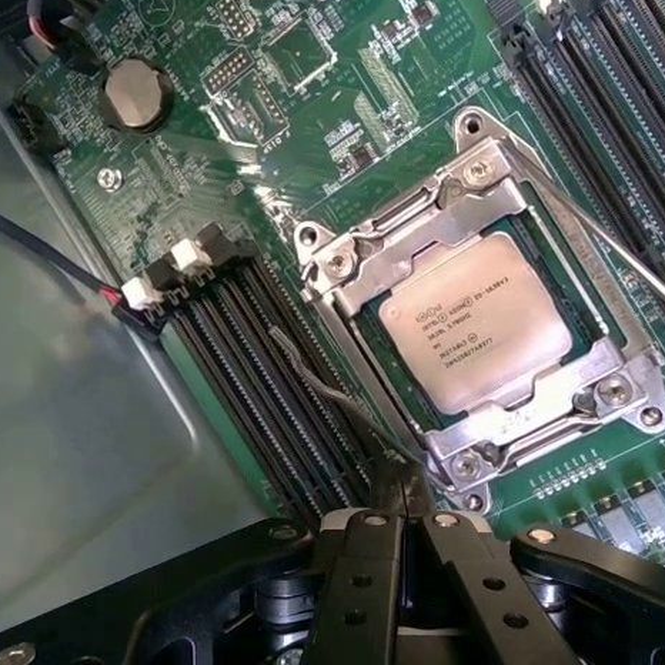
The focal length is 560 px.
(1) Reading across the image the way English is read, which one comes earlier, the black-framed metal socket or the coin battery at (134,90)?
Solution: the coin battery
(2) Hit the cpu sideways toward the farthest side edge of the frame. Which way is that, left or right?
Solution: left
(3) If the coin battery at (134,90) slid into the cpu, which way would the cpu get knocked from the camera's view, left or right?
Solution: right
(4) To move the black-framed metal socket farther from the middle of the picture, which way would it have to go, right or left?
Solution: right
